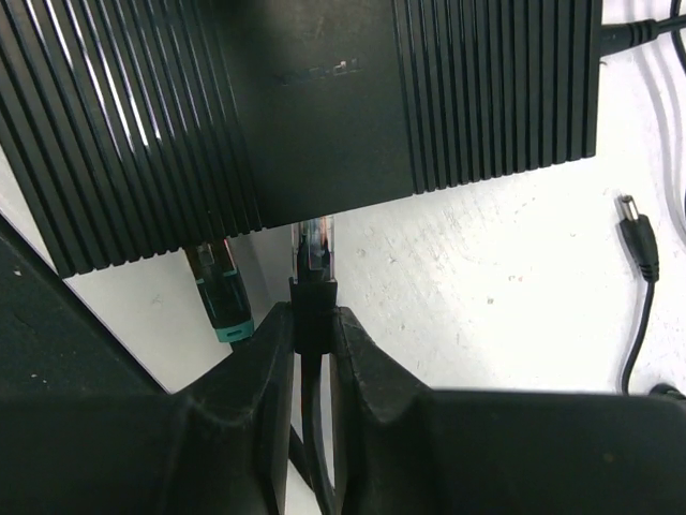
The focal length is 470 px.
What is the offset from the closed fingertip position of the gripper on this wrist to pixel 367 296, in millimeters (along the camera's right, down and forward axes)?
(18, -5, 8)

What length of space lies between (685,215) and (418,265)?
10.1 centimetres

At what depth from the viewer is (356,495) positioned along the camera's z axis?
6.3 centimetres

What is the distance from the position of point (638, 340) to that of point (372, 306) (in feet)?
0.355

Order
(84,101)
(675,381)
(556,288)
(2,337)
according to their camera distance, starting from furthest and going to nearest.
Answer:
(675,381)
(556,288)
(2,337)
(84,101)

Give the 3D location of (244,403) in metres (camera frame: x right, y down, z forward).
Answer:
(-0.015, 0.023, 0.071)

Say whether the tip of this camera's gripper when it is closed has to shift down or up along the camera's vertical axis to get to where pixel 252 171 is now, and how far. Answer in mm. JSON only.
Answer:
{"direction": "up", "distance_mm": 38}

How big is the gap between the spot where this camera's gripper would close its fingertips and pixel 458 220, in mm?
56

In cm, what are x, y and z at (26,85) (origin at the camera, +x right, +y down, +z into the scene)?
(-6.3, -3.4, 8.9)

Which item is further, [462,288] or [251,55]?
[462,288]

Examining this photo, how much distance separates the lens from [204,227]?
10.8 centimetres

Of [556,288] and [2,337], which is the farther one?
[556,288]

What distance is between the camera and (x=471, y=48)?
10.7 cm

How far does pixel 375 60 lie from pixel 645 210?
4.78 inches

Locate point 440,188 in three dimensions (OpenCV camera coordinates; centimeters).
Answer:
(2.5, -1.8, 11.9)

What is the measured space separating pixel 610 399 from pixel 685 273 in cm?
18.5

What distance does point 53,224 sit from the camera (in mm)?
100

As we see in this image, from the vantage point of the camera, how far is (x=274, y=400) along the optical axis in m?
0.076

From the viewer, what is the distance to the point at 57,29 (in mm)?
87

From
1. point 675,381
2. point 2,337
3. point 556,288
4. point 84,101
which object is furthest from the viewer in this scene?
point 675,381

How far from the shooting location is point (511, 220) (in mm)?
158

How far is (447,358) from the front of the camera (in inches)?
6.83

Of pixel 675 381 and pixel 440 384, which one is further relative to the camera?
pixel 675 381

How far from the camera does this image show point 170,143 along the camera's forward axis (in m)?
0.099

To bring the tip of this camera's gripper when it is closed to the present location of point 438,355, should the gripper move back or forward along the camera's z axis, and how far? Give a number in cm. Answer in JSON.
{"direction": "forward", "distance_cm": 2.3}

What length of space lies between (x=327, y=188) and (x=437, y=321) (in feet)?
0.250

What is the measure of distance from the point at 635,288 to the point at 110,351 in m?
0.189
